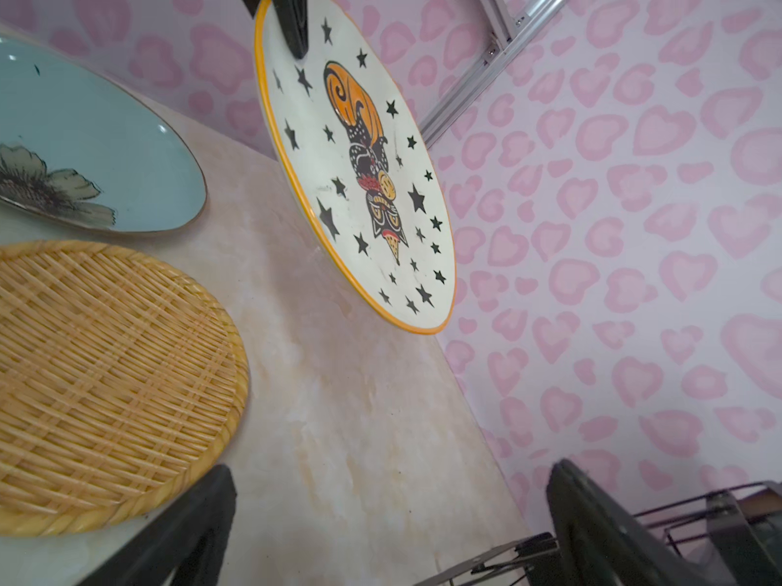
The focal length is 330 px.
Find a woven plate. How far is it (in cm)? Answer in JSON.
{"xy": [87, 367], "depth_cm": 20.9}
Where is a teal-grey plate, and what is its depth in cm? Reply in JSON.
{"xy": [35, 129], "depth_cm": 26.9}
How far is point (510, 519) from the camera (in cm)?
47.1
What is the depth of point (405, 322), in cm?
19.5
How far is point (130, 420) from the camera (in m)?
0.21
